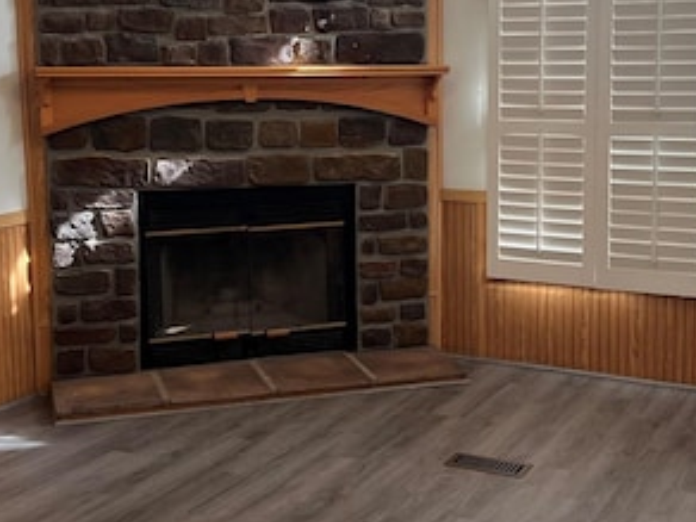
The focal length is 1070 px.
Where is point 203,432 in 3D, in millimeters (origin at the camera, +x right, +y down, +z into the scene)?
(-608, 717, 4567)

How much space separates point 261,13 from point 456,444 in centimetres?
220

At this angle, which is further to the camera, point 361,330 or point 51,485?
point 361,330

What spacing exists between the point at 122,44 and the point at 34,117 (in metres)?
0.53

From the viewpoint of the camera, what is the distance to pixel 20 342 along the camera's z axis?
4.99 m

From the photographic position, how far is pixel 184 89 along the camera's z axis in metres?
4.98

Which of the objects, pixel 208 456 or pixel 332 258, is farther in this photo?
pixel 332 258

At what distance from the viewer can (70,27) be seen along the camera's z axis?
16.0 feet

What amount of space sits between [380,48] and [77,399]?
217cm

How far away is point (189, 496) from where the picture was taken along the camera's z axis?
3.93 m

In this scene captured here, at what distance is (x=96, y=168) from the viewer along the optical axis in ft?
16.4

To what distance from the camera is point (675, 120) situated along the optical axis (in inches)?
187

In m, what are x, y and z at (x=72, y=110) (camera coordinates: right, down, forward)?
(-1.27, -0.69, 4.88)

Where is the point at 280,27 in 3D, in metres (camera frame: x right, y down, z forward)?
(-0.33, -1.12, 5.06)

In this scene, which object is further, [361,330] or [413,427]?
[361,330]

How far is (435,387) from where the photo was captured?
5.10 m

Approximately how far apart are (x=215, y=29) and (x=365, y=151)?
0.95m

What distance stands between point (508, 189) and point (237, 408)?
66.0 inches

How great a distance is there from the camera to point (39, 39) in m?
4.86

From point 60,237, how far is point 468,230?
1999 millimetres

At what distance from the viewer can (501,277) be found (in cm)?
535
